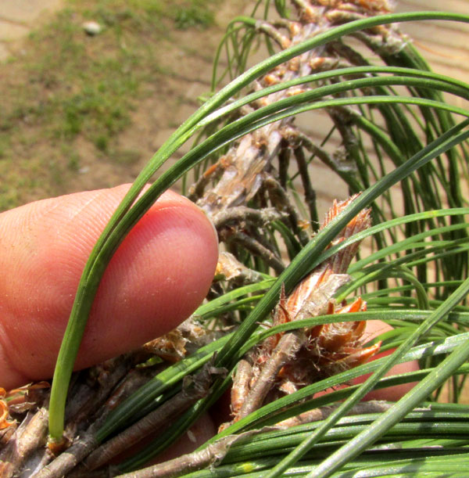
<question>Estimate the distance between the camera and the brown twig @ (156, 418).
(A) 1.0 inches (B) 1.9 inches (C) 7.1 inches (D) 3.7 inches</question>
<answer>D</answer>
